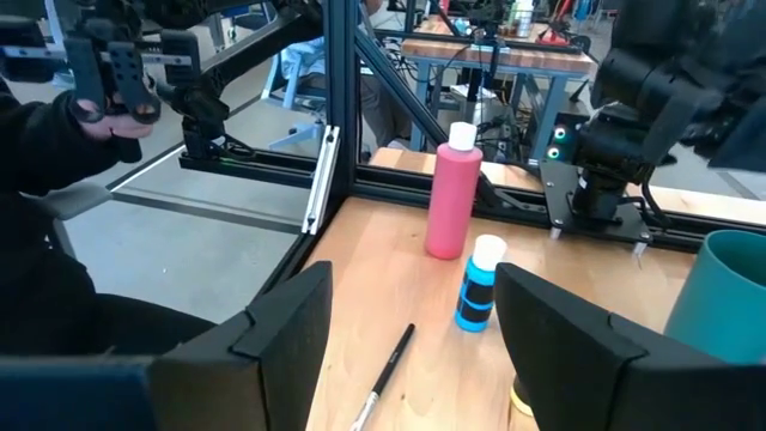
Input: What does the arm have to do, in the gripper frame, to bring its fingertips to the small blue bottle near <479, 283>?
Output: Right 7.8 cm / down 12.7 cm / forward 21.1 cm
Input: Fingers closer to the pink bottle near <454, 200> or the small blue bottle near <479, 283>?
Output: The small blue bottle
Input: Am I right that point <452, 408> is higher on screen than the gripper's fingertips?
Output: No
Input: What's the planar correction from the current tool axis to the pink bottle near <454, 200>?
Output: Right 6.9 cm / down 8.4 cm
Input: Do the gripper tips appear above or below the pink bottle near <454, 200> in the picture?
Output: Below
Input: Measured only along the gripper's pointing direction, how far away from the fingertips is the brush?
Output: ~17.0 cm
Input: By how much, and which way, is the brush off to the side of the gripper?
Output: Left 0.7 cm
